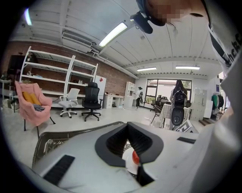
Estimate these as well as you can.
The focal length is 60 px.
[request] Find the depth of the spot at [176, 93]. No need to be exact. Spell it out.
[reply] one hundred ten centimetres
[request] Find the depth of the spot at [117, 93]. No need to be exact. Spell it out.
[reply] three hundred fifty-one centimetres
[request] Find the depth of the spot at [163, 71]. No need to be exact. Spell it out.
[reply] three hundred twelve centimetres
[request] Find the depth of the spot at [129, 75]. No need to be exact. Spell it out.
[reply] four hundred eleven centimetres
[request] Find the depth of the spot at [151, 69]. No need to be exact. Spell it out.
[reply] three hundred thirty centimetres
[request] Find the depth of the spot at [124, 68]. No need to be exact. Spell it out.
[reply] three hundred thirty-four centimetres
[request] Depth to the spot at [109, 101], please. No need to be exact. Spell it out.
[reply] two hundred sixty centimetres
